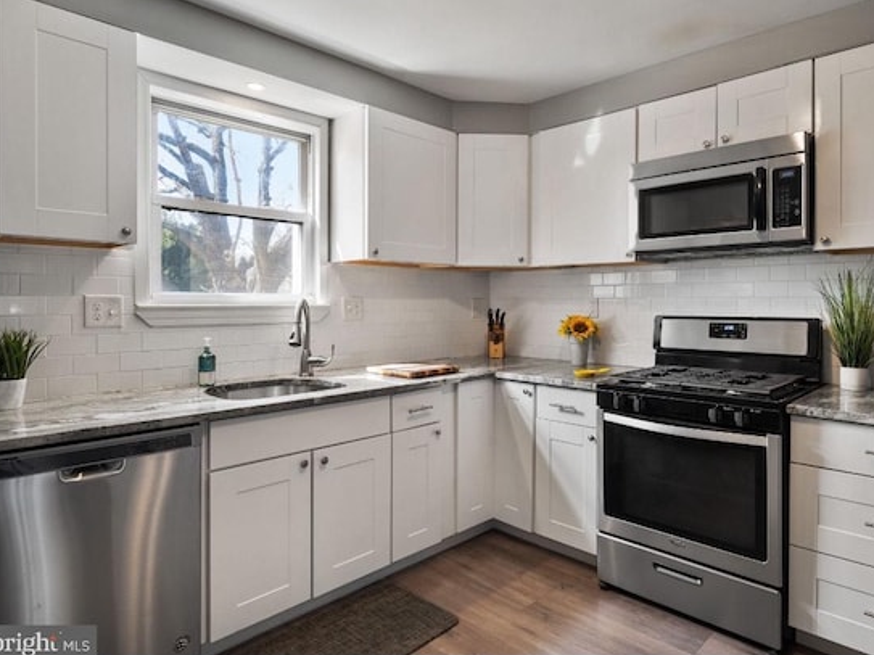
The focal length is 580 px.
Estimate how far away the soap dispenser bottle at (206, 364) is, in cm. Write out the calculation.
Opposite edges: (206, 337), (206, 386)
Real size: about 21.2 cm
Size in the image = 386 - 337 = 49 px
Distance = focal length * real size / size in the image = 580 * 21.2 / 49 = 250.9 cm
